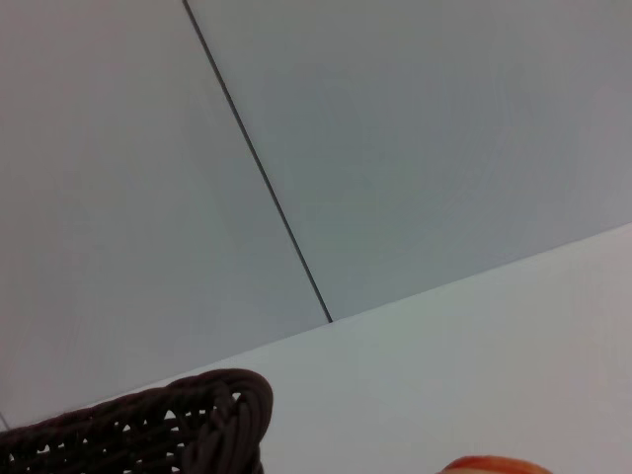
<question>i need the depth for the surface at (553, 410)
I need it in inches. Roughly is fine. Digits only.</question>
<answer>14</answer>
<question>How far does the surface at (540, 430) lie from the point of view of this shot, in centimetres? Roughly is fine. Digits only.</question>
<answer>35</answer>
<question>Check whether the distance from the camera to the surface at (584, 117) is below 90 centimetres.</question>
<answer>yes</answer>
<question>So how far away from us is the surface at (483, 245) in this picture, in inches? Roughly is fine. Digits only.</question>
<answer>21</answer>
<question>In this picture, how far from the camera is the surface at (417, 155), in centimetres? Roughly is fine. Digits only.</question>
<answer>49</answer>
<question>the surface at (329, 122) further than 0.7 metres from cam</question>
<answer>no</answer>
